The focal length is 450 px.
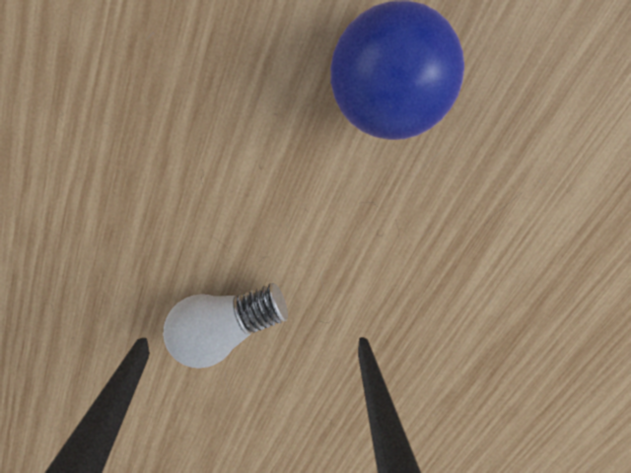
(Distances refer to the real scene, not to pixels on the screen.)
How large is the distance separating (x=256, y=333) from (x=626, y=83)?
17.8cm

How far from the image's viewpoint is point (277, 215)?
18.1cm

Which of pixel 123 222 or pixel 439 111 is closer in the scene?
pixel 439 111

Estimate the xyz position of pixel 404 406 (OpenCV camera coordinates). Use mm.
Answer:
(47, 90, 238)

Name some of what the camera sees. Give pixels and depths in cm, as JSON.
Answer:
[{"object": "ball", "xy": [397, 70], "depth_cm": 11.9}, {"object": "bulb", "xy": [220, 323], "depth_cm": 17.5}]

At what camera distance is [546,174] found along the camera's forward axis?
17.9 cm

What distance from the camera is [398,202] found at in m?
0.181

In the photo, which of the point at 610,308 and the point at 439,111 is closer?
the point at 439,111

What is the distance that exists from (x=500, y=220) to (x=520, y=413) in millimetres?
123

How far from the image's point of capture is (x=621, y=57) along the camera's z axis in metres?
0.159

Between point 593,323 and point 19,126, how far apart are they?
0.847 feet

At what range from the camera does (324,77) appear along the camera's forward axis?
0.514 ft

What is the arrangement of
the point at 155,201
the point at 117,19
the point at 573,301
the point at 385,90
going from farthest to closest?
the point at 573,301
the point at 155,201
the point at 117,19
the point at 385,90

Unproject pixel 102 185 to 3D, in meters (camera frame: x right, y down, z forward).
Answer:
(-0.080, -0.019, 0.171)

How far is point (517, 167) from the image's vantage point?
0.580 ft

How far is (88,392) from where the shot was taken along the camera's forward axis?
0.220 metres

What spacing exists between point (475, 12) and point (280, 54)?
0.217 ft

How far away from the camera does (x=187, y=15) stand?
145 mm
